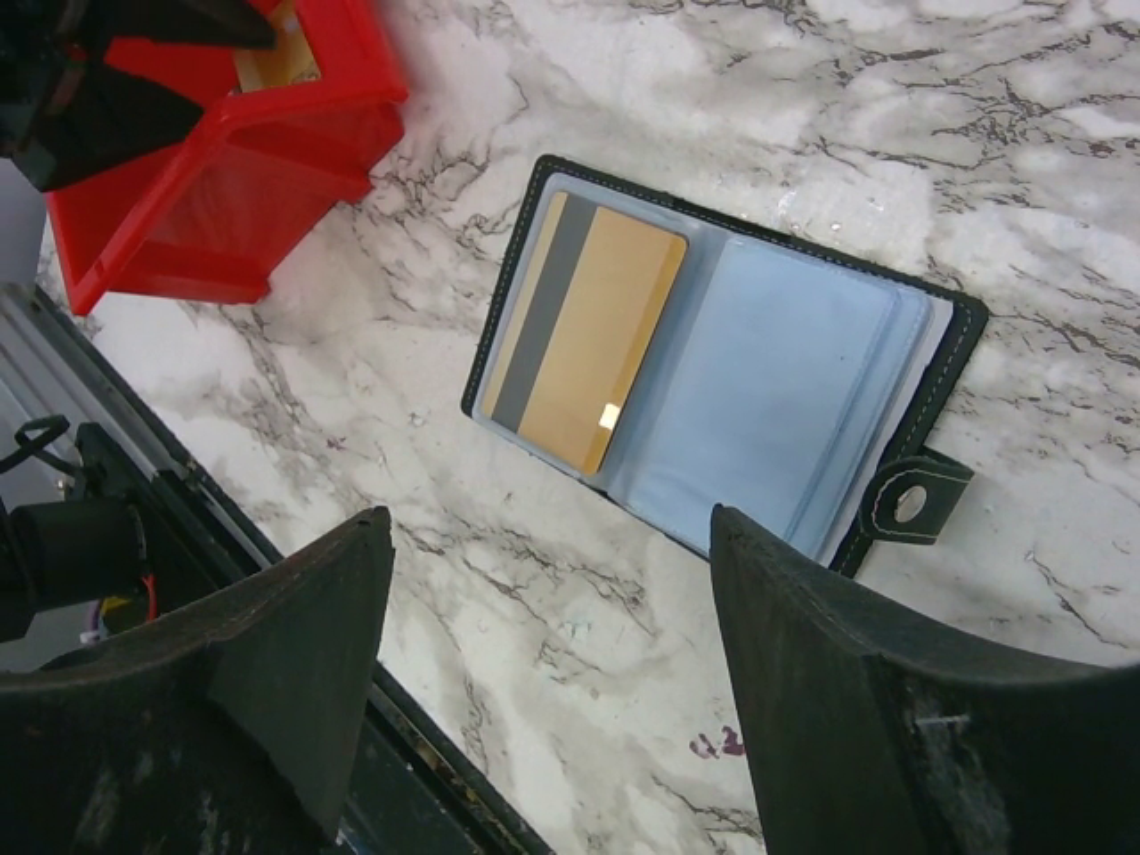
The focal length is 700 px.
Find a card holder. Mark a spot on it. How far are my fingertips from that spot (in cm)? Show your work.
Where the fingertips would meet: pixel (548, 524), depth ≈ 14.9 cm
Card holder: pixel (690, 357), depth ≈ 22.2 cm
Ahead = object depth − fingertip depth = 22.2 − 14.9 = 7.3 cm
Right of the fingertips ≈ 4.2 cm
Down from the fingertips ≈ -4.3 cm
Straight-line distance = √(ahead² + right² + down²) = √(7.3² + 4.2² + (-4.3)²) = 9.5 cm
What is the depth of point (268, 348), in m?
0.366
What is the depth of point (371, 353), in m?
0.321
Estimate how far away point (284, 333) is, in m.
0.357
